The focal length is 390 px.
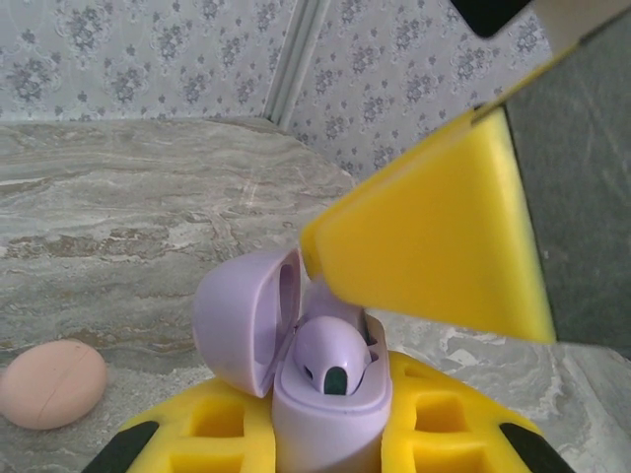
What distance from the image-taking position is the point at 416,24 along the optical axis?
0.613 m

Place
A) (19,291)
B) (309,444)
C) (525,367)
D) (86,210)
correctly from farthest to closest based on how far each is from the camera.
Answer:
(525,367), (86,210), (19,291), (309,444)

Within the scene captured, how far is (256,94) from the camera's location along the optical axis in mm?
737

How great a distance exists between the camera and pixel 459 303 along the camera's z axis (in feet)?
0.203

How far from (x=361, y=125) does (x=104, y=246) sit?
1.682 feet

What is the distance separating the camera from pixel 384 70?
0.661 m

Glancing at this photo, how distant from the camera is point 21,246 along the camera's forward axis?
289mm

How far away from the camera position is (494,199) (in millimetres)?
56

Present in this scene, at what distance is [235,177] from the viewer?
19.68 inches

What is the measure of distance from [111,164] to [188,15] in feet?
0.876

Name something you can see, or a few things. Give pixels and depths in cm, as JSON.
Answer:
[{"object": "lilac earbud", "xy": [333, 353], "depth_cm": 6.2}]

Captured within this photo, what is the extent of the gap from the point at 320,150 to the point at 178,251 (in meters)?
0.481

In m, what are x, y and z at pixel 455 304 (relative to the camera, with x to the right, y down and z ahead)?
(0.022, 0.011, 0.062)

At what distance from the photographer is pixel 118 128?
490 millimetres

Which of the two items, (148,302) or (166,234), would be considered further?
(166,234)

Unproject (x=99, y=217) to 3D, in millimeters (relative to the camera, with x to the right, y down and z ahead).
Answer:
(-200, -18, 347)

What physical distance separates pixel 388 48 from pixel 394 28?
3.2cm

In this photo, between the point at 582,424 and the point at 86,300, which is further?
the point at 582,424
